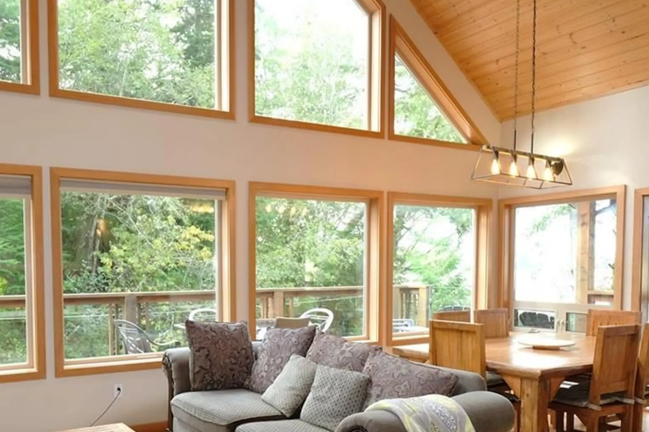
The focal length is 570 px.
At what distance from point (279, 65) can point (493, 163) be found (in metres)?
2.26

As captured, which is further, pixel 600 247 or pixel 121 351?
pixel 600 247

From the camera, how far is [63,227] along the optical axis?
4009 mm

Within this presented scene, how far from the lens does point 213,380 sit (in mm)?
3727

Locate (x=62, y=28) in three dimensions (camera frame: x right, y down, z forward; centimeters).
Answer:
(-198, -141, 415)

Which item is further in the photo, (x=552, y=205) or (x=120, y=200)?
(x=552, y=205)

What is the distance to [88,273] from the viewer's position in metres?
4.14

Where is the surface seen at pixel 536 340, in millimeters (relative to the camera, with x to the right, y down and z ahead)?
(1520, 962, 4612)

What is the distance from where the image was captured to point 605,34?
18.8 ft

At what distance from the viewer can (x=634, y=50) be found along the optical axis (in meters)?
5.78

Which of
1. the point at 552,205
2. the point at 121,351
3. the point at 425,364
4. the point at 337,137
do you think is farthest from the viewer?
the point at 552,205

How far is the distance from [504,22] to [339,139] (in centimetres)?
189

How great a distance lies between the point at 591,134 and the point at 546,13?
133 cm

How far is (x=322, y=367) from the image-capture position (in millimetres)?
3238

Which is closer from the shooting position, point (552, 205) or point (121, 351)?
point (121, 351)

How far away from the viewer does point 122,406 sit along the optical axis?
411 cm

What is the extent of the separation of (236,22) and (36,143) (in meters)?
2.06

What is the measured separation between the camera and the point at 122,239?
14.2 ft

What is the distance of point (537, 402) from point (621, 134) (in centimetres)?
344

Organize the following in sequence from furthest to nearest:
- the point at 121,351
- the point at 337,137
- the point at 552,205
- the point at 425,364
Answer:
1. the point at 552,205
2. the point at 337,137
3. the point at 121,351
4. the point at 425,364

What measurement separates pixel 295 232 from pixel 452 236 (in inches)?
83.7

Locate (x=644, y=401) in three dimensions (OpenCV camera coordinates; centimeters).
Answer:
(203, 125, 414)

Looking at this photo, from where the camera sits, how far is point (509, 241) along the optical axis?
6.96 metres
